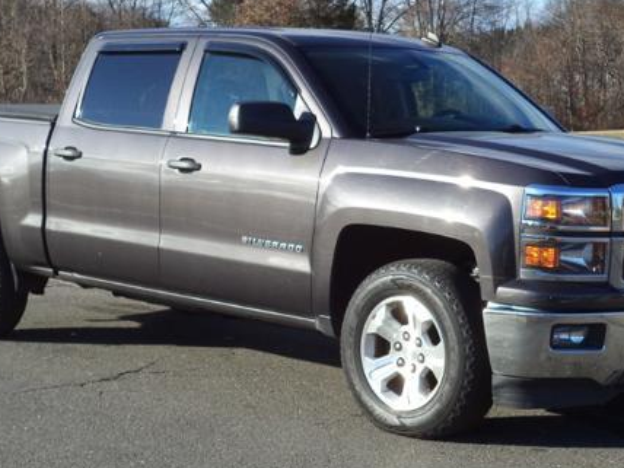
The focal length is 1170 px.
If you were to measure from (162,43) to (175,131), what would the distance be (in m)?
0.65

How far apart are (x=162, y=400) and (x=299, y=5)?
32.7 metres

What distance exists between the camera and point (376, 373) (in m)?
5.57

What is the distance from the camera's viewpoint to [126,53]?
705cm

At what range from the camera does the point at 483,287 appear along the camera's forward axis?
5.10 metres

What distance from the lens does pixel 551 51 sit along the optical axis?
176 ft

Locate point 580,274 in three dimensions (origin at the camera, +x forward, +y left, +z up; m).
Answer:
(4.97, -1.15, -0.17)

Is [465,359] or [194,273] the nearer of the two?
[465,359]

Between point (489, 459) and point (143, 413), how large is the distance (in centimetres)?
180

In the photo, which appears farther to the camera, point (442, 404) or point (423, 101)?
point (423, 101)

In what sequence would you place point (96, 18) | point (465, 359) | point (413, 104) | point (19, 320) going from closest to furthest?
point (465, 359), point (413, 104), point (19, 320), point (96, 18)

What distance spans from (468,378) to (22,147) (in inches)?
135

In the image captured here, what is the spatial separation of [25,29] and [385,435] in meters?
46.3

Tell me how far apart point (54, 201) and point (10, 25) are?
4429 centimetres

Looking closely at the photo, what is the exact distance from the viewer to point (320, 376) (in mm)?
6730

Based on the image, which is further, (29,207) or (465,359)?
(29,207)

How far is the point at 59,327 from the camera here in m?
8.13

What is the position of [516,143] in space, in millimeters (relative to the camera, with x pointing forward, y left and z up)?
(5592, -981, 433)

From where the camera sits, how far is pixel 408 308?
17.9ft

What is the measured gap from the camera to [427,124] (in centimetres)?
609

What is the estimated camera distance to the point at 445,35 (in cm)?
5676

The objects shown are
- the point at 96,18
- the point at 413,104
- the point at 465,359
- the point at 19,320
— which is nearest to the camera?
the point at 465,359

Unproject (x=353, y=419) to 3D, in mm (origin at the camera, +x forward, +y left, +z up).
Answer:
(5843, -208, -928)
